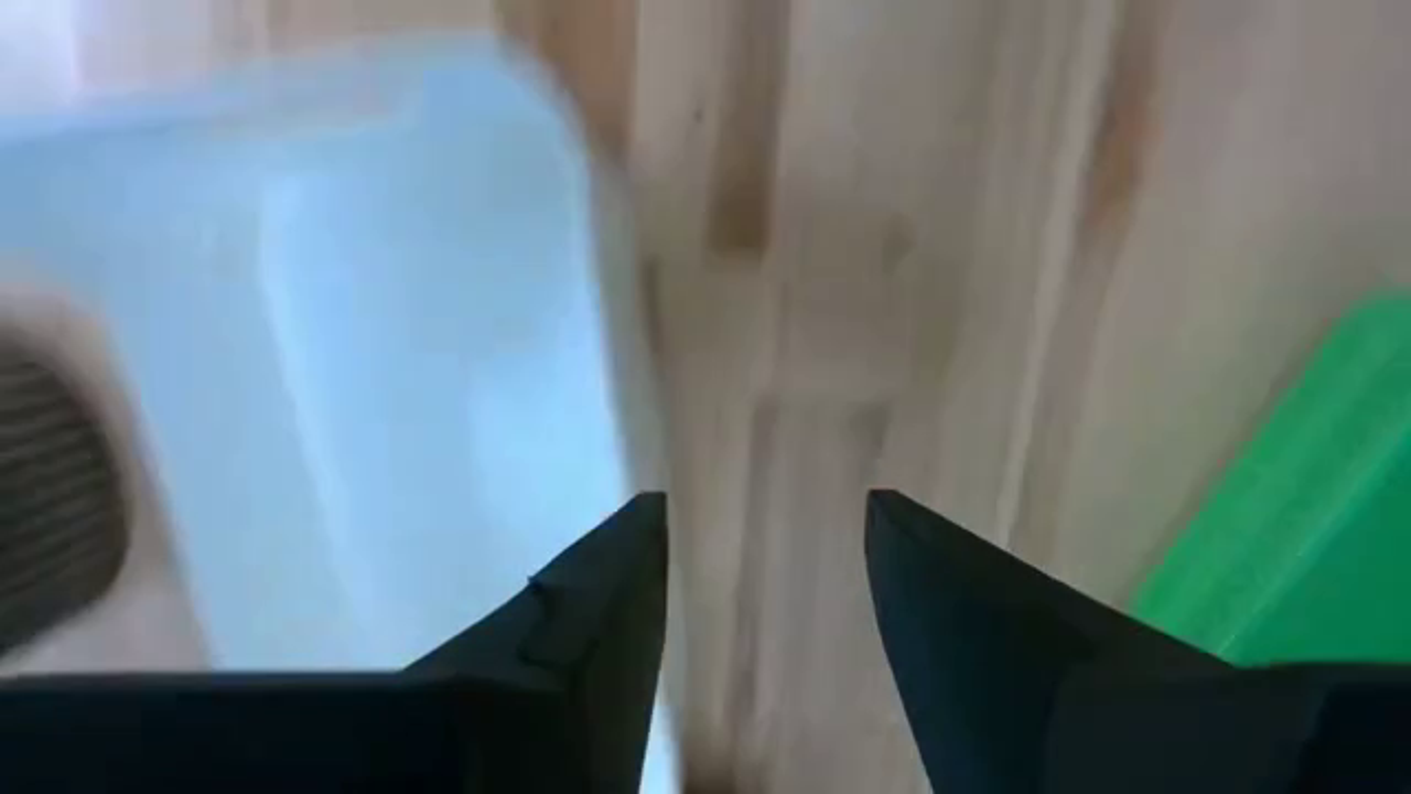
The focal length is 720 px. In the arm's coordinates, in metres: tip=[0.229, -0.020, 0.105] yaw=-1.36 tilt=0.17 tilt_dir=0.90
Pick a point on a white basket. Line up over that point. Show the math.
White basket: pixel (334, 376)
Going straight down, the gripper lands at: (786, 379)
Gap right in the image ≈ -0.156 m
Gap up in the image ≈ -0.001 m
Image right, in the arm's axes = (cos(yaw), sin(yaw)) = (cos(-1.36), sin(-1.36)) = (0.209, -0.978)
Image up, in the arm's axes = (-sin(yaw), cos(yaw)) = (0.978, 0.209)
Move = gap right × image right + gap up × image up = -0.156 × (0.209, -0.978) + (-0.001) × (0.978, 0.209) = (-0.034, 0.152) m
Target = tip + move = (0.229, -0.020) + (-0.034, 0.152) = (0.195, 0.132) m
Distance to move = √((-0.034)² + 0.152²) = 0.156 m
Lined up before the move (within 0.02 m)? 0.156 ≥ 0.02, so no
